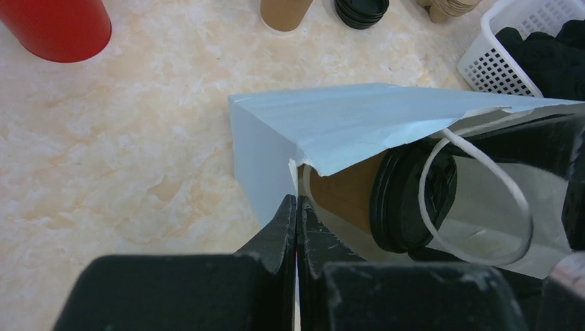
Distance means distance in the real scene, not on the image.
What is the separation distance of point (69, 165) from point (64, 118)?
6.0 cm

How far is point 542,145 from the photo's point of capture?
0.369 feet

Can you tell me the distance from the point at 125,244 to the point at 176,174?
9.6 cm

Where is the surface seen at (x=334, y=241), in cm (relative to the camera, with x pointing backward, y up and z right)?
(-8.9, -2.3, 1.1)

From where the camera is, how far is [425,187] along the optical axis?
8.06 inches

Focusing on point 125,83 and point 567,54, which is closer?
point 125,83

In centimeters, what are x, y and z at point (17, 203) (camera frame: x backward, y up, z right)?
(-31.9, -4.1, -30.3)

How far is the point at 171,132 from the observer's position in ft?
1.261

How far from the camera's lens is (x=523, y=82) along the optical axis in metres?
0.439

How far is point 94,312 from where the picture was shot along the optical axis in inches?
1.16

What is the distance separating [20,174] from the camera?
327mm

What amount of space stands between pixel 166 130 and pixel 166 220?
115 millimetres

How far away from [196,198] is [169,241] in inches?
2.29

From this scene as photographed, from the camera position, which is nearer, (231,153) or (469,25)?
(231,153)

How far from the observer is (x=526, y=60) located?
47.3 cm

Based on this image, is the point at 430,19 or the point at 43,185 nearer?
the point at 43,185

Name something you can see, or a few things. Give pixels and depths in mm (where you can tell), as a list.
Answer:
- cup (348, 189): 223 mm
- white paper bag (345, 117)

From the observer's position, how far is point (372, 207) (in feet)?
0.649
